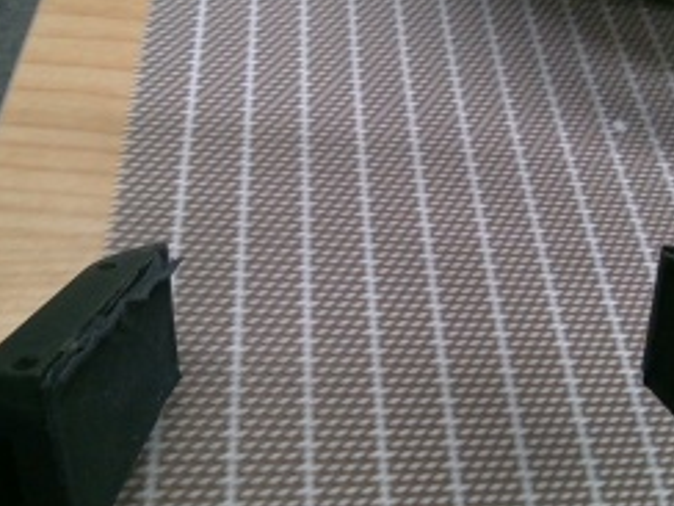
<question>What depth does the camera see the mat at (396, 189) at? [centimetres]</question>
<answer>13.3 centimetres.</answer>
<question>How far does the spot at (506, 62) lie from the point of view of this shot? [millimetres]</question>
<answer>157 millimetres.</answer>
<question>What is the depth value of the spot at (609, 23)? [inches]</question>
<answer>6.7 inches.</answer>
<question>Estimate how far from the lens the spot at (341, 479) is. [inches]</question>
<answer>4.1 inches.</answer>
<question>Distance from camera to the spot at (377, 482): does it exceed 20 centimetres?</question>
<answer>No.</answer>
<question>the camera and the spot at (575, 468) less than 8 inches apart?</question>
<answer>Yes.</answer>
